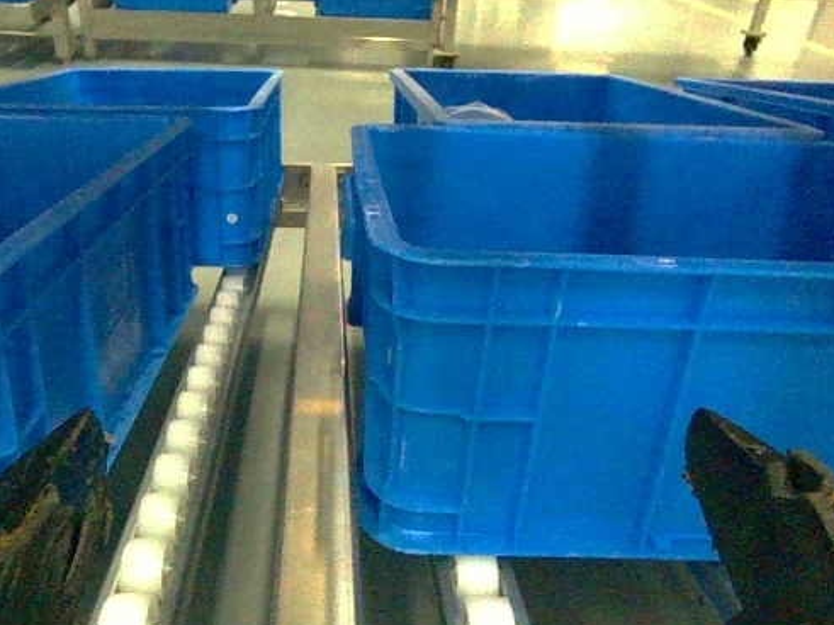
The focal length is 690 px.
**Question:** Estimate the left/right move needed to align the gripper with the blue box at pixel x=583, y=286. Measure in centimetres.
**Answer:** Right by 9.2 cm

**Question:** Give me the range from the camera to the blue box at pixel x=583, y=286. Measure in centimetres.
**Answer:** Around 28.1 cm

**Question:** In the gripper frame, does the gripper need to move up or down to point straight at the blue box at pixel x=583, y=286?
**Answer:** Down

